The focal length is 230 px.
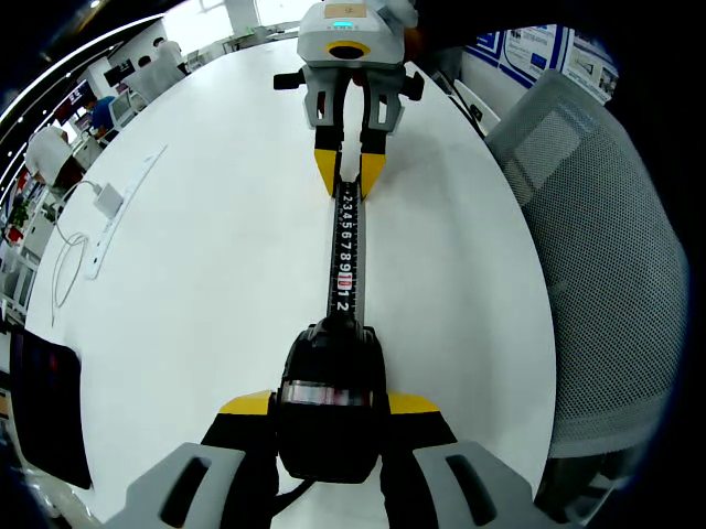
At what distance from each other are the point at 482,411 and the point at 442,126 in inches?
14.75

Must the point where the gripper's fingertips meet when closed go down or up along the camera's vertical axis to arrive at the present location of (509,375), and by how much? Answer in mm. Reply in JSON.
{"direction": "down", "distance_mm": 22}

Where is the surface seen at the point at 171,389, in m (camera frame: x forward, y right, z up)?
(0.156, -0.154, -0.100)

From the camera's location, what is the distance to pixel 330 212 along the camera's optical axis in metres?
0.217

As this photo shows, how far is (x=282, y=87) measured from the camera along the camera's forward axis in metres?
0.182

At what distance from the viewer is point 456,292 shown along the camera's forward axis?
0.179 metres

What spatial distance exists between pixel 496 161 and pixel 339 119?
26.3cm

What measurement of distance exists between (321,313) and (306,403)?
0.106 m

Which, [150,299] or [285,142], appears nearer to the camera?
[150,299]

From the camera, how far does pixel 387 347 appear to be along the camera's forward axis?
166mm

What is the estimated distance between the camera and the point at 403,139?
0.263 metres

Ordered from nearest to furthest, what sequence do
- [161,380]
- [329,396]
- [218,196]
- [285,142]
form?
[329,396], [161,380], [218,196], [285,142]

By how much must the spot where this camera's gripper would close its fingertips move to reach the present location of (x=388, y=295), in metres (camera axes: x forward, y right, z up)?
(0.066, 0.035, 0.046)

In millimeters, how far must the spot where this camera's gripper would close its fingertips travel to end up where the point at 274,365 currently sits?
73

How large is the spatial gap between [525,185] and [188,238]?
43.0 centimetres

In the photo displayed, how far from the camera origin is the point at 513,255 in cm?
19.0

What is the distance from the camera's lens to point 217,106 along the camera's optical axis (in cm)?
37.9

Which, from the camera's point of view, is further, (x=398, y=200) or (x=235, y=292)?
(x=398, y=200)

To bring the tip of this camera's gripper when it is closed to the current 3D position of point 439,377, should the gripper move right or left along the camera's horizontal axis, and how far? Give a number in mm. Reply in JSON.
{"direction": "right", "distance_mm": 71}

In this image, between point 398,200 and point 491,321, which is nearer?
point 491,321

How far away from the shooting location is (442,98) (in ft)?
1.095

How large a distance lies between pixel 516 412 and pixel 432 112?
43.1 centimetres

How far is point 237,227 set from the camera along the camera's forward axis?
0.218 m

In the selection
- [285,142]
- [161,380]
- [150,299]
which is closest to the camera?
[161,380]

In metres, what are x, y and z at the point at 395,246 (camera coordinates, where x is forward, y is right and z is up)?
(0.199, 0.048, 0.029)

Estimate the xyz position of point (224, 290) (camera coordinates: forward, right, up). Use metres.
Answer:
(0.191, -0.103, -0.009)

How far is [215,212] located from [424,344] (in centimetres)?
24.7
